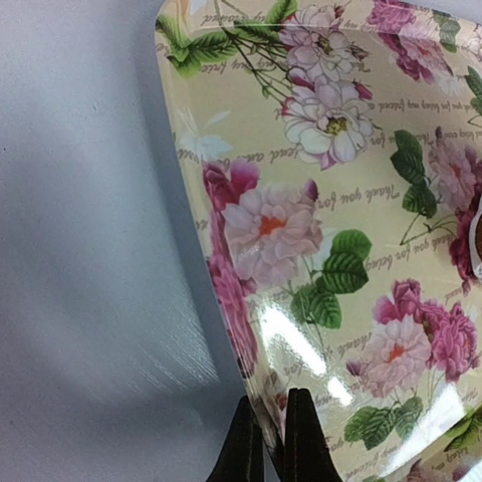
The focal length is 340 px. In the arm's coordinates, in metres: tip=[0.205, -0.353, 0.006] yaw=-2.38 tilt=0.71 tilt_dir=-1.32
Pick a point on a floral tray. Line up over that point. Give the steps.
Floral tray: pixel (344, 131)
Going straight down, the gripper lands at: (275, 407)
Gap right in the image ≈ 0.028 m
Gap up in the image ≈ 0.093 m
Image right, in the arm's axes = (cos(yaw), sin(yaw)) = (cos(-2.38), sin(-2.38)) = (-0.724, -0.690)
Image up, in the arm's axes = (-sin(yaw), cos(yaw)) = (0.690, -0.724)
Move = gap right × image right + gap up × image up = 0.028 × (-0.724, -0.690) + 0.093 × (0.690, -0.724) = (0.044, -0.087) m
New position = tip + move = (0.205, -0.353) + (0.044, -0.087) = (0.249, -0.440) m
Length of the move = √(0.044² + (-0.087)²) = 0.097 m
Lined up before the move (within 0.02 m)? 0.097 ≥ 0.02, so no
